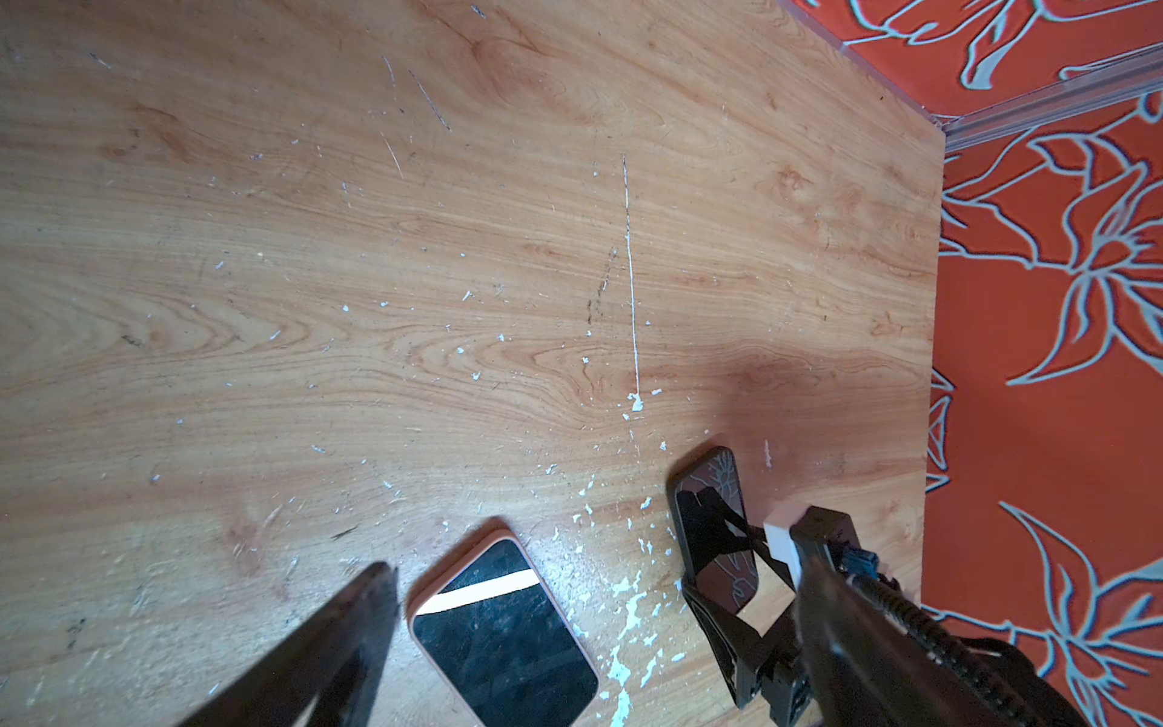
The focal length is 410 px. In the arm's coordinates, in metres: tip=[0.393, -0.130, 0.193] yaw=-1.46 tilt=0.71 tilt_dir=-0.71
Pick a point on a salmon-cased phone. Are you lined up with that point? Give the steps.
Salmon-cased phone: pixel (504, 628)
Spot straight below the gripper: (431, 441)
Offset right in the image ≈ 0.042 m
Offset up in the image ≈ -0.117 m
Image right, in the arm's axes = (cos(yaw), sin(yaw)) = (cos(-1.46), sin(-1.46)) = (0.111, -0.994)
Image up, in the arm's axes = (-sin(yaw), cos(yaw)) = (0.994, 0.111)
Move = offset right * image right + offset up * image up = 0.042 * (0.111, -0.994) + (-0.117) * (0.994, 0.111) = (-0.112, -0.055) m
Goal = tip + move = (0.393, -0.130) + (-0.112, -0.055) = (0.281, -0.185) m
Distance to move = sqrt((-0.112)^2 + (-0.055)^2) = 0.125 m
Lined up (within 0.02 m)? 0.125 >= 0.02, so no
